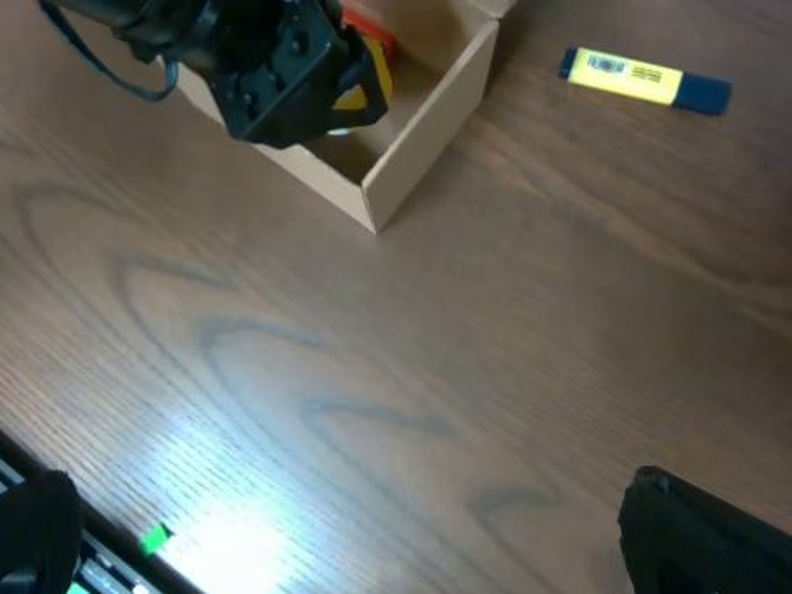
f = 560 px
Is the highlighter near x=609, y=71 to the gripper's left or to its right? Right
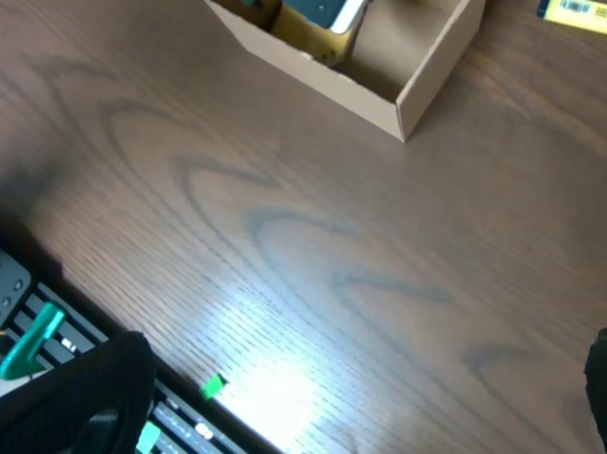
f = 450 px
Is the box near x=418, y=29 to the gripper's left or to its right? Right
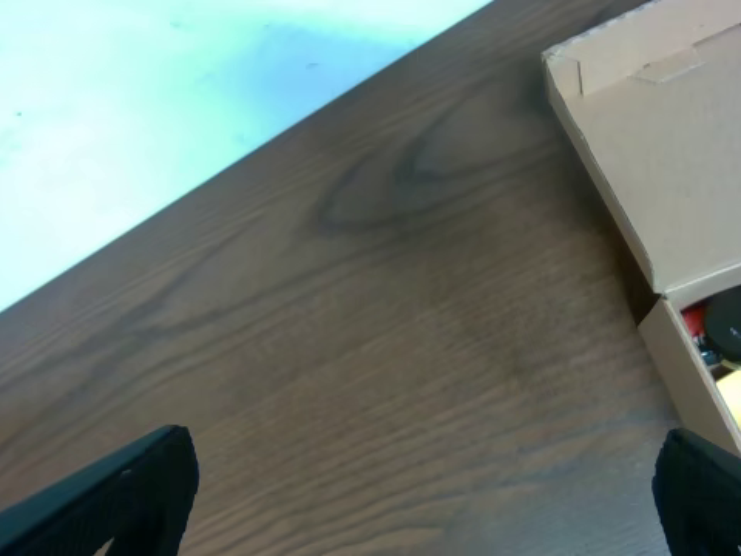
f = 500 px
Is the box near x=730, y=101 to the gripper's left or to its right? Right
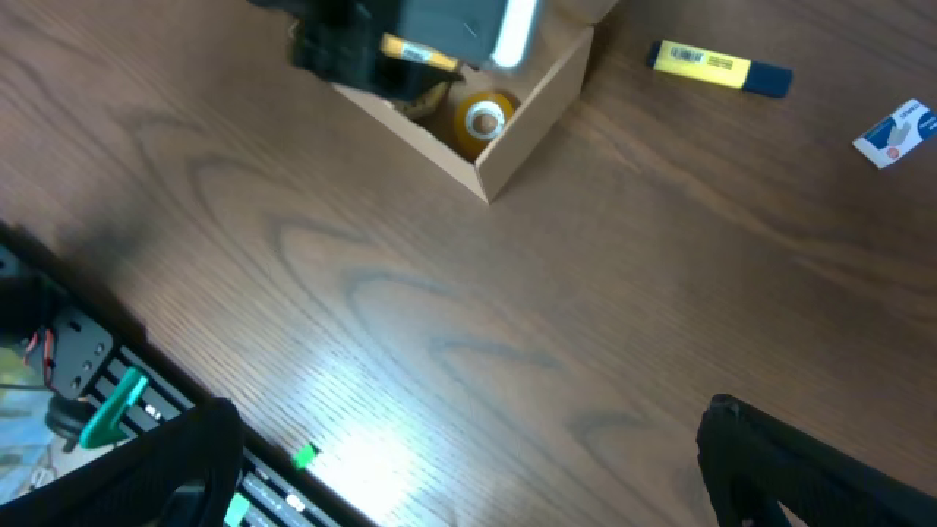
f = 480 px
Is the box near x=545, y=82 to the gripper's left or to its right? Right
